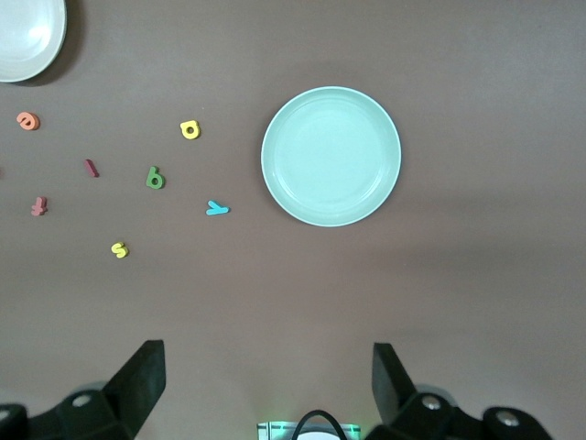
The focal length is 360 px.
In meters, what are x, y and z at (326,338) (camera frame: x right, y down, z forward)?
(0.054, 0.205, 0.619)

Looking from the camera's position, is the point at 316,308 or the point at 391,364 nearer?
the point at 391,364

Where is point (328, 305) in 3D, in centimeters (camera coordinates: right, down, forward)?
(5.6, 14.3, 60.1)

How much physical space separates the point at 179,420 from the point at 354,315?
1.341 ft

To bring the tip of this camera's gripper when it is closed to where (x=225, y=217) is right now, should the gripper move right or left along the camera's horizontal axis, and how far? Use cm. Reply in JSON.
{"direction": "left", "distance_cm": 10.0}

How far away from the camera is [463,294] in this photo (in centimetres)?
58.4

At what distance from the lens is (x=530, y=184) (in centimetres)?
52.8

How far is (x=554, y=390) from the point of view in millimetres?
628

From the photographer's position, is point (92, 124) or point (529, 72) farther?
point (92, 124)

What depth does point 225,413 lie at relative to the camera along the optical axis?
0.678 meters

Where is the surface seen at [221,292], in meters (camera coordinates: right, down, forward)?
(-0.126, 0.121, 0.603)

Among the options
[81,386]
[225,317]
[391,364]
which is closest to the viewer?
[391,364]

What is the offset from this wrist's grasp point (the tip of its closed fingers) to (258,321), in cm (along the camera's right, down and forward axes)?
(-5.3, 11.3, 45.1)

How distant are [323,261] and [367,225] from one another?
0.092m

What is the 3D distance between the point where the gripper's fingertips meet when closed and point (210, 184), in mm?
421

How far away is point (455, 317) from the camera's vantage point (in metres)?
0.596

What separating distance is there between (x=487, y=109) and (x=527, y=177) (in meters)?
0.122

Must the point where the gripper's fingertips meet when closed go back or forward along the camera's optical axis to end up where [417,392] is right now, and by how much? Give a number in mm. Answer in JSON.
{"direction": "back", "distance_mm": 49}

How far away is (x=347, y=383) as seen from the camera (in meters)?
0.645

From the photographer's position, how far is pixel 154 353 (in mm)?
138

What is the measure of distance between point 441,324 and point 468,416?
0.544 metres

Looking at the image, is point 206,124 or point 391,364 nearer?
point 391,364

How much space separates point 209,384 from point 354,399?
27.3 centimetres

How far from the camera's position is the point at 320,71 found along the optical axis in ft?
1.632

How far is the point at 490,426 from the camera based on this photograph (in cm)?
9.4

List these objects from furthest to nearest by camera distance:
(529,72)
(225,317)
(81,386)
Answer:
(81,386), (225,317), (529,72)

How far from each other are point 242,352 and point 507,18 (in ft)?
2.146
